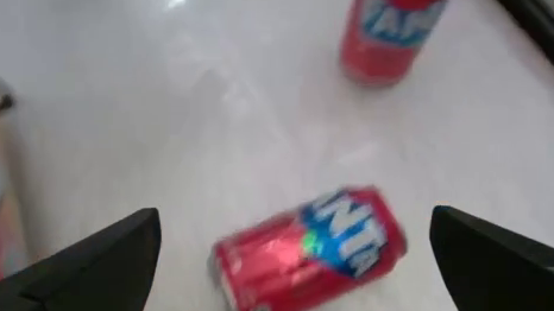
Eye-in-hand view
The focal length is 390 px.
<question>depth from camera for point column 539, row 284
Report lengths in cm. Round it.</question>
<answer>7</answer>
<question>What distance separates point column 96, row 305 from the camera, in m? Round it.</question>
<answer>0.07</answer>
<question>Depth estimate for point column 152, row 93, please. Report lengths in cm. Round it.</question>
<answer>35</answer>
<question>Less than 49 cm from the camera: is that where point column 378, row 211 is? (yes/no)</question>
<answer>yes</answer>
